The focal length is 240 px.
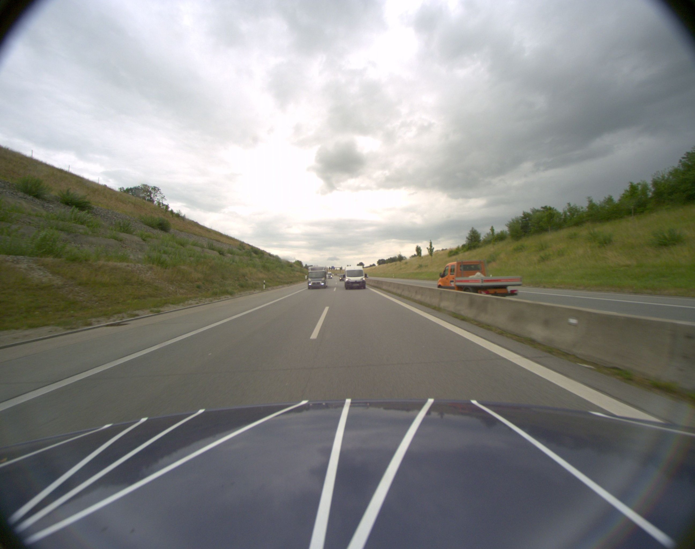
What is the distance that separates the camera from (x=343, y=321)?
864cm

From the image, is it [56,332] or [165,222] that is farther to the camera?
[165,222]

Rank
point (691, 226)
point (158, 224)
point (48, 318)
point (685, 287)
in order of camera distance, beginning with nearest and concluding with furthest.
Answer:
point (48, 318)
point (685, 287)
point (691, 226)
point (158, 224)

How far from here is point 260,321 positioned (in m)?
9.23

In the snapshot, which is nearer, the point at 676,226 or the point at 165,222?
the point at 676,226

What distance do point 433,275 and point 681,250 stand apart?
35.5 m

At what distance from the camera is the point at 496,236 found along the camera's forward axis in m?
53.6

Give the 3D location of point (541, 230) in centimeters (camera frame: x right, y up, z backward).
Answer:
(3302, 802, -4183)

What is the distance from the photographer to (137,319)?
1025 cm

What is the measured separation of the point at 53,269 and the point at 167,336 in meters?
9.98

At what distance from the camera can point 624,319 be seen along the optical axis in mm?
8342

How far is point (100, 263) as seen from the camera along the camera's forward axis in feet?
46.7

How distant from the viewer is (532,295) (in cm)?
928

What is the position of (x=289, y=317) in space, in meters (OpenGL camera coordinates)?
(-2.38, -1.63, -9.81)

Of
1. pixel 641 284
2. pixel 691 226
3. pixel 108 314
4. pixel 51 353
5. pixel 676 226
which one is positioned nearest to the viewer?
pixel 51 353

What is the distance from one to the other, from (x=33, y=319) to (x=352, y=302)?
1240 centimetres

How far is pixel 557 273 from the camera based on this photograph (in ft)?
78.3

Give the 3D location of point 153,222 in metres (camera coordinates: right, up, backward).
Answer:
(-29.48, 8.29, -36.76)

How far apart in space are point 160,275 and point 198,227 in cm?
6607

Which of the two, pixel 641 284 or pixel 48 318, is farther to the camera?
pixel 641 284

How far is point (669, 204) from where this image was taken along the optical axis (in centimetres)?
2665

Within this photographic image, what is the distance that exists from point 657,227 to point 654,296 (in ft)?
51.3

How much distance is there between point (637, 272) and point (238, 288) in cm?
3184
